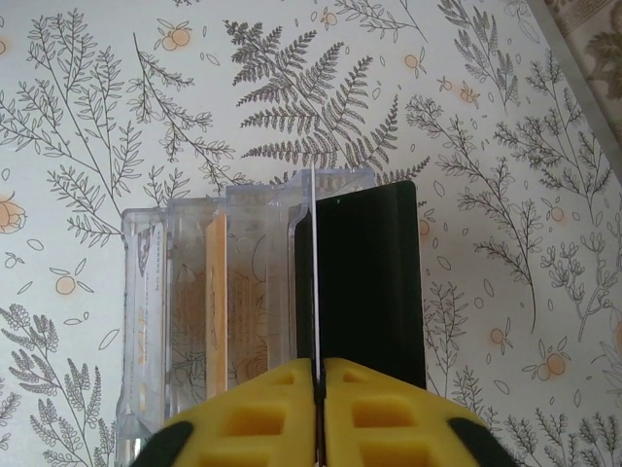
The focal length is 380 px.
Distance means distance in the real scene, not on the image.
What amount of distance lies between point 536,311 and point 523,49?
17.5cm

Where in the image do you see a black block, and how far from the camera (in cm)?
[374, 282], 11.1 cm

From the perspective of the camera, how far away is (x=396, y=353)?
105 millimetres

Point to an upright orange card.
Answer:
[216,293]

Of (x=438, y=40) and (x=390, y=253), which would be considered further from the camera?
(x=438, y=40)

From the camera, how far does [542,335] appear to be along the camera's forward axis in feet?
0.76

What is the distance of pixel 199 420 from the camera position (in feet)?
0.21

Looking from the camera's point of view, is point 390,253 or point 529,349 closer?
point 390,253

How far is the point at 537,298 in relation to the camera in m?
0.23

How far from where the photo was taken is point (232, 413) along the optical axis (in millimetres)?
69

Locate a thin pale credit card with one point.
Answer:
(316, 273)

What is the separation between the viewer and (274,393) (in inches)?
2.89

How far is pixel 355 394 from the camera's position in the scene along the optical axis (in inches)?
2.84

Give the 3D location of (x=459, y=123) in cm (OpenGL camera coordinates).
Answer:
(9.2, 7.0, -24.0)

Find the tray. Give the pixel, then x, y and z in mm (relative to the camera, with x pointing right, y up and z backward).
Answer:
(147, 293), at (-73, -26, -166)

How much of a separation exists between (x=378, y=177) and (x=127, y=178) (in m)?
0.14

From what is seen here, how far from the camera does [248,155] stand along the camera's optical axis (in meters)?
0.21

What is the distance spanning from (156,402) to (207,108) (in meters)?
0.15

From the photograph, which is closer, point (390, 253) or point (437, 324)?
point (390, 253)

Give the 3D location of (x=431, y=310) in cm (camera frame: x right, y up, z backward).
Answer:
(6.9, -4.5, -22.2)

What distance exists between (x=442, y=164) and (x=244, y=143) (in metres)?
0.12
